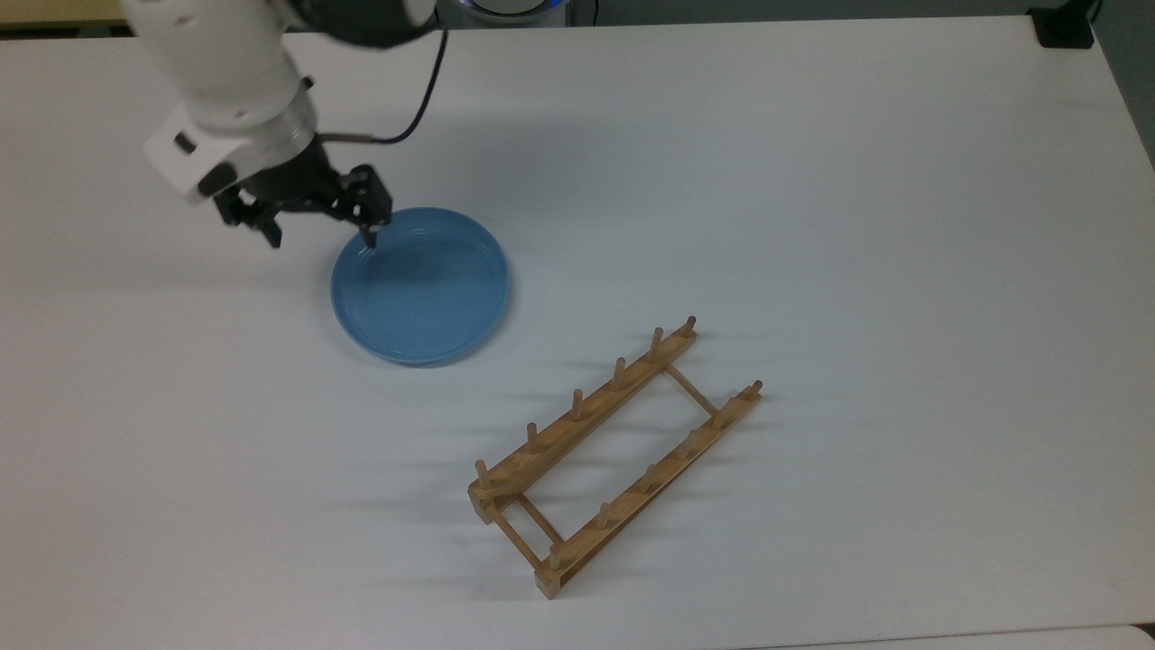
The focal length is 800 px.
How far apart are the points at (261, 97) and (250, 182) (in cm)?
10.8
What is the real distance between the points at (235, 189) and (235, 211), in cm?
2.8
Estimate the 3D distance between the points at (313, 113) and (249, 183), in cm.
8.2
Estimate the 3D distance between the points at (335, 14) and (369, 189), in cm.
17.7
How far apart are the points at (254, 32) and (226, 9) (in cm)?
2.7
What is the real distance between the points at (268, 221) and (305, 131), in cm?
14.6
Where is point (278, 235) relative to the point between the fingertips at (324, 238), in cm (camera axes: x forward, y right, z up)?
-0.6, -4.4, 0.3
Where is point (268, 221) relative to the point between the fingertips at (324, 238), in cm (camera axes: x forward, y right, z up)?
-6.1, -3.2, 0.9
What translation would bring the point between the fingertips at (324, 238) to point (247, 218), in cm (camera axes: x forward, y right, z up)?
-4.7, -5.7, 1.4
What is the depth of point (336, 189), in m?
0.71
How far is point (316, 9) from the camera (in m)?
0.56
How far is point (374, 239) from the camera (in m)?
0.79
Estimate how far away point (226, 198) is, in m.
0.71
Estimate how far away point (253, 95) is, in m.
0.56
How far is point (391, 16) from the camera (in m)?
0.56
